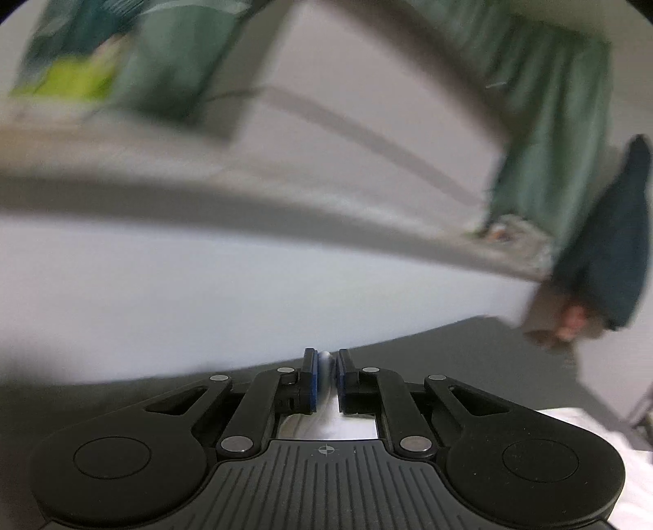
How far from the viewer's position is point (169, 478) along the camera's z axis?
0.049 metres

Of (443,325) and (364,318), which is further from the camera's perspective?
(443,325)

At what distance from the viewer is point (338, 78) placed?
0.174 m

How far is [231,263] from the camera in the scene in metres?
0.195

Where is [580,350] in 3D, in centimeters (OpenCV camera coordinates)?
(150.0, 38.4, 131.7)

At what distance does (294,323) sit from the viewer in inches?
10.47

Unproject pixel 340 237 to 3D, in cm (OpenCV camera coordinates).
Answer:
(1.3, -3.8, 24.7)

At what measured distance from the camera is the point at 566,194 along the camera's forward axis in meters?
1.017

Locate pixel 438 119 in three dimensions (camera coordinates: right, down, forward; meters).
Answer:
(0.102, -0.148, 0.232)

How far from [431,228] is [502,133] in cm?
15.8

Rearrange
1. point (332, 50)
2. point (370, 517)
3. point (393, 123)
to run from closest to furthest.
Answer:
point (370, 517)
point (332, 50)
point (393, 123)

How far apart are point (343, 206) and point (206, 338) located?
134 mm

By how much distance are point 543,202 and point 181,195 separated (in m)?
1.491

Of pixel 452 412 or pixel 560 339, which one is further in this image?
pixel 560 339

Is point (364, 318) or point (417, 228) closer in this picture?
point (417, 228)

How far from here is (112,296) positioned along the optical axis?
0.149m

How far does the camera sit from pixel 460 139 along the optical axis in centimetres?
25.8

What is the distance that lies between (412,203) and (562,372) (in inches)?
24.53

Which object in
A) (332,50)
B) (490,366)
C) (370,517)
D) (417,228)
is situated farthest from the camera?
(490,366)

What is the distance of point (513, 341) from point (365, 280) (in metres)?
0.505

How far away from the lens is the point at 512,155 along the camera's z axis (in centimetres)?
120.0

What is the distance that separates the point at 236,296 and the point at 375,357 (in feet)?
0.617

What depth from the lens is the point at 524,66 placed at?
3.472ft
